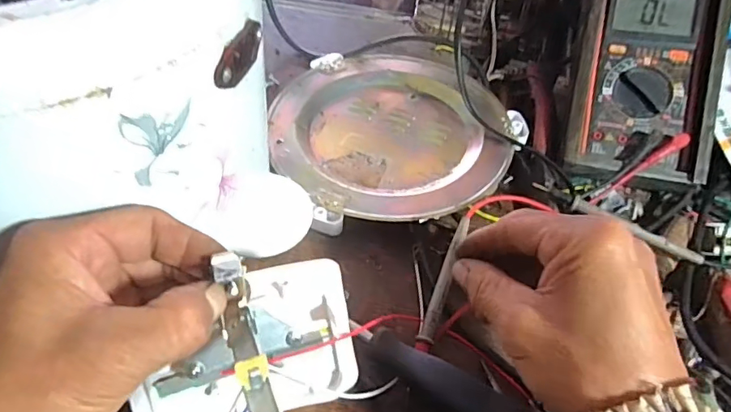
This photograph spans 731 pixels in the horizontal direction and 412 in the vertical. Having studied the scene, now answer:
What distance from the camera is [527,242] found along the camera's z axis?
9.51 inches

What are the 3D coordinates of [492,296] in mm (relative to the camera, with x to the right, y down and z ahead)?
(62, 44, 247)

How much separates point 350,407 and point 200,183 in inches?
6.20

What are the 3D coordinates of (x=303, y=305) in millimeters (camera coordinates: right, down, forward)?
(-33, 53, 268)

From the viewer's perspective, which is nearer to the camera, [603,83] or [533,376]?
[533,376]

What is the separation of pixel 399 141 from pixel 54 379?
32.3 centimetres

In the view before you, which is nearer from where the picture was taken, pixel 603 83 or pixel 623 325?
pixel 623 325

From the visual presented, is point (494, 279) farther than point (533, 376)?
Yes

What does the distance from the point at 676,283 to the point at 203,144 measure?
344mm

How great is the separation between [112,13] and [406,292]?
0.25m

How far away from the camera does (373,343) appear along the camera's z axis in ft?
1.00

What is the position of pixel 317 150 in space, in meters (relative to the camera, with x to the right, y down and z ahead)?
(-0.040, -0.046, 0.423)

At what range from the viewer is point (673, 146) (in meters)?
0.39

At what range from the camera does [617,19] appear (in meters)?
0.42

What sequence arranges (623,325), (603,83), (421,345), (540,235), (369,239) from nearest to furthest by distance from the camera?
(623,325), (540,235), (421,345), (369,239), (603,83)

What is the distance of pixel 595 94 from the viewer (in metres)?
0.42

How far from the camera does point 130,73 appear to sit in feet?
0.65

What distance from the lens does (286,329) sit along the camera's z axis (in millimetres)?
257

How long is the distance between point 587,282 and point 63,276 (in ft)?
0.68

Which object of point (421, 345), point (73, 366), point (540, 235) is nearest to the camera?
point (73, 366)

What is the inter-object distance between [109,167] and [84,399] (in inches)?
3.73

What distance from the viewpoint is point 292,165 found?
15.94 inches

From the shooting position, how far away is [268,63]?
0.51 meters
